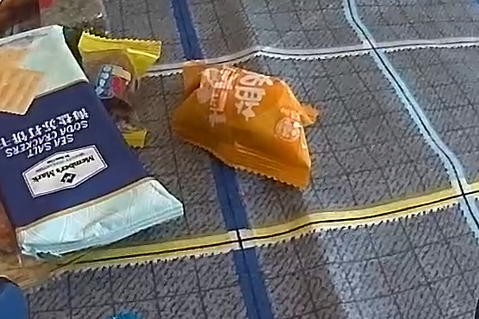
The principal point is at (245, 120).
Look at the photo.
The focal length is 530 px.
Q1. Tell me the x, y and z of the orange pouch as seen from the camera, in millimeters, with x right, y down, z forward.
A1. (-1, -2, 212)

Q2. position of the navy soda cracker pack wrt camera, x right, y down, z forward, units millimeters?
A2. (-69, 8, 193)

